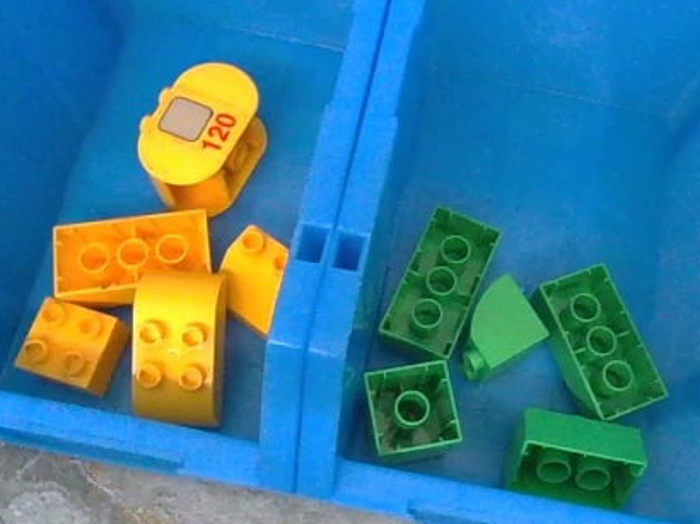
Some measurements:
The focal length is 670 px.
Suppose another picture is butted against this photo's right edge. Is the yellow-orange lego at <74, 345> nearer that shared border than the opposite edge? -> no
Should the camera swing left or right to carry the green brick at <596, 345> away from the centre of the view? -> left
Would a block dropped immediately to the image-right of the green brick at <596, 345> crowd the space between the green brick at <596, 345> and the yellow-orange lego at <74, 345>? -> no
